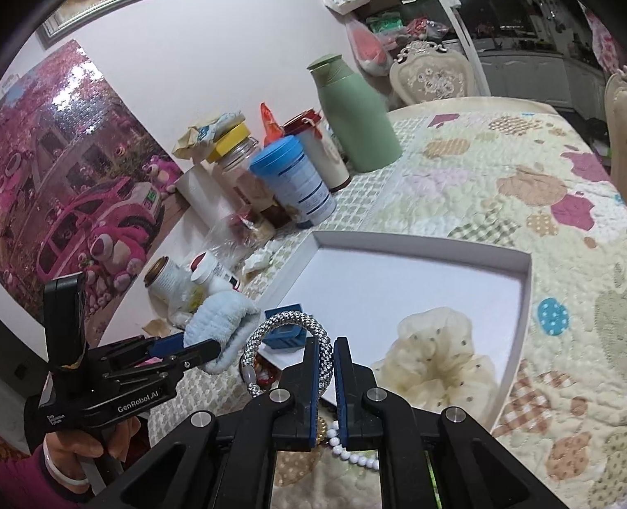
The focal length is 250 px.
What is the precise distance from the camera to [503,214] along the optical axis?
281mm

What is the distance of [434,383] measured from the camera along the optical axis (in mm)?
175

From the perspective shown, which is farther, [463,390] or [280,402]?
[463,390]

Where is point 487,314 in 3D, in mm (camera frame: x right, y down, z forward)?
(179, 57, 212)

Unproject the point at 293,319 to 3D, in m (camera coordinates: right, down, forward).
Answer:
(-0.012, 0.038, 0.147)

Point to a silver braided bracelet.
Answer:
(294, 319)

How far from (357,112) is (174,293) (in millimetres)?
541

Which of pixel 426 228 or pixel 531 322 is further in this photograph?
pixel 426 228

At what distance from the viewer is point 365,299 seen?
1.031 ft

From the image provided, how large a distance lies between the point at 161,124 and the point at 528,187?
775 mm

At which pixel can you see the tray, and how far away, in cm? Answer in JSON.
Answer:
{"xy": [519, 310], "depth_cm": 19.1}

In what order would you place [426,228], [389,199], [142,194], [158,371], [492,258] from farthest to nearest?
1. [142,194]
2. [389,199]
3. [426,228]
4. [492,258]
5. [158,371]

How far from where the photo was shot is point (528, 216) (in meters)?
0.254

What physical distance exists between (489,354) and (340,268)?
24.3cm

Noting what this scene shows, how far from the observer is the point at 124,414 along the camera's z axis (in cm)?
10.5

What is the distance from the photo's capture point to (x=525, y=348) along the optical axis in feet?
0.540

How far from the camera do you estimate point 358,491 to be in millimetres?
153

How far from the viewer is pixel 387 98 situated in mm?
1361

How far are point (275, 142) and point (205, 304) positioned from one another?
37.3 cm
